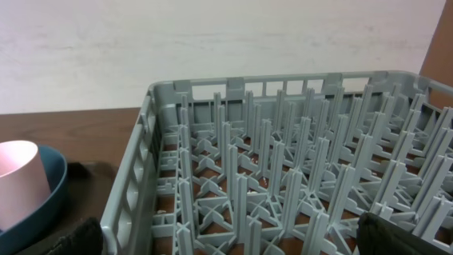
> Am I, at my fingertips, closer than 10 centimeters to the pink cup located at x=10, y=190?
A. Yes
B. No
B. No
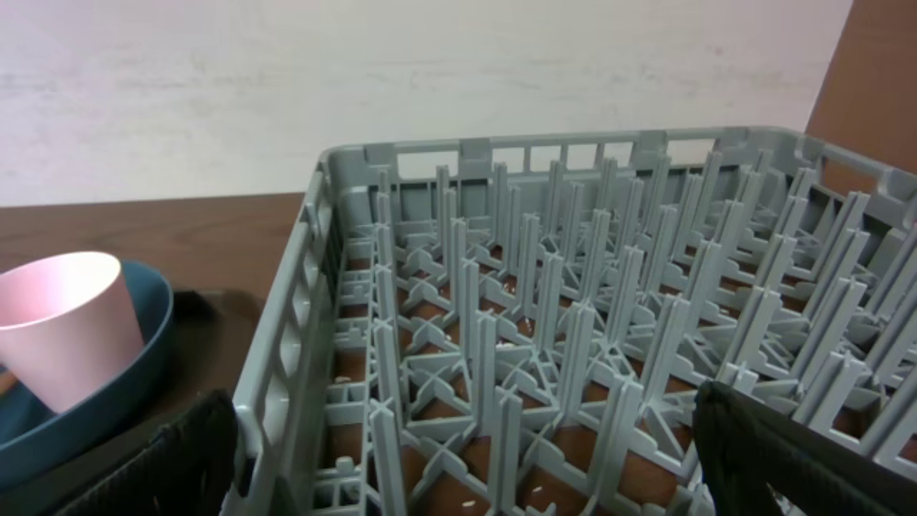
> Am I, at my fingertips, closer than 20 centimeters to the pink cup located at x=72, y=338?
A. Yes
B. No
B. No
